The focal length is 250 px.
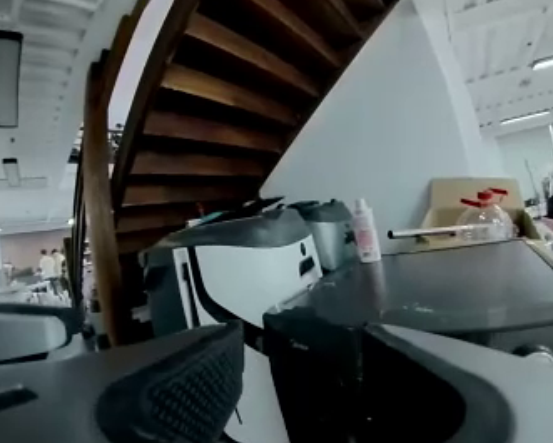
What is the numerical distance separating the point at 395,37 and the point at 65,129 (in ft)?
10.537

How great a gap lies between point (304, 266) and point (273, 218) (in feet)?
0.737

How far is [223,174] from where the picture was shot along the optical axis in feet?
6.184

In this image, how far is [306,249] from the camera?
0.997 meters

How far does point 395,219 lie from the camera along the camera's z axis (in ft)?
5.586

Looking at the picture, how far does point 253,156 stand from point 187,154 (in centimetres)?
61.8

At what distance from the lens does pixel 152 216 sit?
181.9 centimetres

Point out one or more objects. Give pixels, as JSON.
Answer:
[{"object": "dial", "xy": [537, 353]}]

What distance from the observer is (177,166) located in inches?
62.70

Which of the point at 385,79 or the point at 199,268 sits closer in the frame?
the point at 199,268

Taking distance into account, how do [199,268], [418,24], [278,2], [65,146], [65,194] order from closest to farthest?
[199,268] → [278,2] → [418,24] → [65,146] → [65,194]

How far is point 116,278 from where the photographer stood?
1.455 meters

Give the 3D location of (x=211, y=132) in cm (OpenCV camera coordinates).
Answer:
(-42.7, -56.7, 155.3)

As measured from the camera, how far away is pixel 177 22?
34.57 inches

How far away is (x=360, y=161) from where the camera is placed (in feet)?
5.820

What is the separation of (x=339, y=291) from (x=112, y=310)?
149.0 centimetres

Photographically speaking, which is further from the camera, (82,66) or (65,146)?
(65,146)

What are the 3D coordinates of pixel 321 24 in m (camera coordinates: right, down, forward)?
(0.278, -1.281, 1.347)
